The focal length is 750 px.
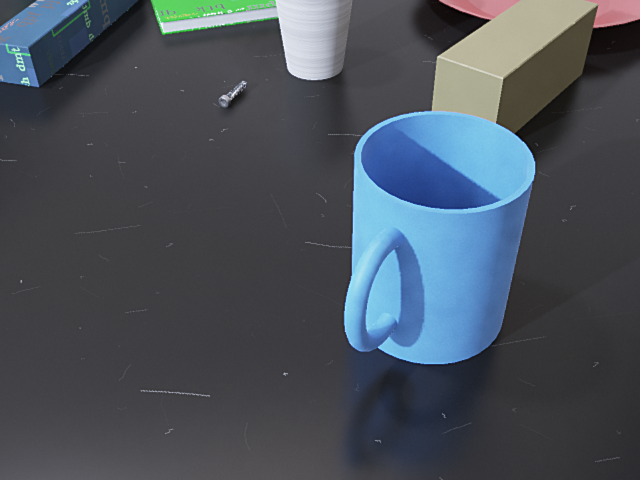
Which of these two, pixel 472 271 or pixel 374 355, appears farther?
pixel 374 355

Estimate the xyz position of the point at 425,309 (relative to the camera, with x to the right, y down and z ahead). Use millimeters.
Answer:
(52, 34, 368)

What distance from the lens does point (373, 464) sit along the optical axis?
0.349 m

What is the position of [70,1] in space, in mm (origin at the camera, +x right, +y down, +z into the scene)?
(-221, -211, 664)

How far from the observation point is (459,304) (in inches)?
14.39

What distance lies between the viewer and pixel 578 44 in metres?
0.589

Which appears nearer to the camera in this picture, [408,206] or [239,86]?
[408,206]

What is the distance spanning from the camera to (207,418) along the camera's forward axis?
0.369 m

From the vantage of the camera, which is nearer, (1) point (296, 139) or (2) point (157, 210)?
(2) point (157, 210)

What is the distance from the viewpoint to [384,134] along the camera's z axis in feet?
1.268

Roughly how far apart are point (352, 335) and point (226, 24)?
0.448m

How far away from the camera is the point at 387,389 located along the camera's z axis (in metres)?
0.382

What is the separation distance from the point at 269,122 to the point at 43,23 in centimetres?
22.1

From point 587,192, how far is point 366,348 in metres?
0.230

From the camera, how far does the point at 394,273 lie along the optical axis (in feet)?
1.185

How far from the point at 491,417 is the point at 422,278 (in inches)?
3.10

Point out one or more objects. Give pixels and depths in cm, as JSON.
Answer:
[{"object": "mug", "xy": [435, 249], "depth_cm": 34.2}, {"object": "block", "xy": [515, 62], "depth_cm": 51.5}]

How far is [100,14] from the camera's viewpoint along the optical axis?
0.689 metres
